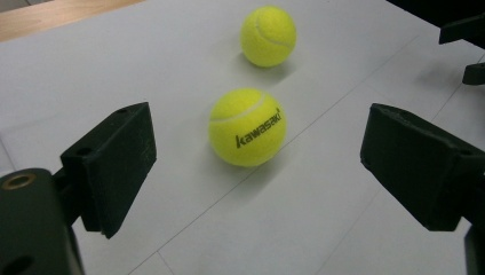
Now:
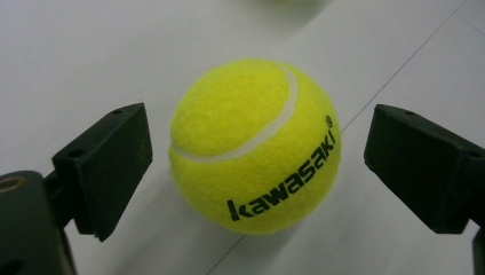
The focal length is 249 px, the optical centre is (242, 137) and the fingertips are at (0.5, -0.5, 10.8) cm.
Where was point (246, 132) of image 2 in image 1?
[244, 108]
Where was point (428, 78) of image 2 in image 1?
[347, 113]
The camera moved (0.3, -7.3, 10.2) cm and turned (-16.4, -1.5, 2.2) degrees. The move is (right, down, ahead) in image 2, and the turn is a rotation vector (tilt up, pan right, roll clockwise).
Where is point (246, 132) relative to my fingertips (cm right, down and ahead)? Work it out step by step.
Match in image 1: (244, 108)
Lens distortion: small
Without the rotation = (244, 108) rotated by (16.4, 1.5, -2.2) degrees = (248, 31)
Parallax in y = 31 - 132 = -101 px
Pixels from centre = 31 - 137 = -106 px
Depth = (focal length * move down - pixels from centre * move ahead) / parallax = (249 * (-7.3) - (-106) * 10.2) / (-101) = (-1817.7 - (-1081.2)) / (-101) = -736.5 / (-101) = 7.3 cm
Right of the camera = (x - centre x) * depth / focal length = (246 - 242) * 7.3 / 249 = 0.1 cm
Down from the camera = (y - centre y) * depth / focal length = (132 - 137) * 7.3 / 249 = -0.1 cm
From the fingertips = (right, down, depth) - fingertips = (0.1, -0.1, 7.3) - (0.5, -0.5, 10.8) = (-0.4, 0.4, -3.5) cm
Is that point where the fingertips would close? maybe
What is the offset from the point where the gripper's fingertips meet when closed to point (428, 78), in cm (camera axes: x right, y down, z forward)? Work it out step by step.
Match in image 1: (347, 113)
Lens distortion: small
Without the rotation = (347, 113) rotated by (16.4, 1.5, -2.2) degrees = (361, 31)
Parallax in x = 361 - 428 = -67 px
Pixels from centre = 361 - 242 = 119 px
Depth = (focal length * move right - pixels from centre * move ahead) / parallax = (249 * 0.3 - 119 * 10.2) / (-67) = (74.7 - 1213.8) / (-67) = -1139.1 / (-67) = 17.0 cm
Right of the camera = (x - centre x) * depth / focal length = (428 - 242) * 17.0 / 249 = 12.7 cm
Down from the camera = (y - centre y) * depth / focal length = (78 - 137) * 17.0 / 249 = -4.0 cm
From the fingertips = (right, down, depth) - fingertips = (12.7, -4.0, 17.0) - (0.5, -0.5, 10.8) = (12.2, -3.5, 6.2) cm
Is that point where the fingertips would close? no
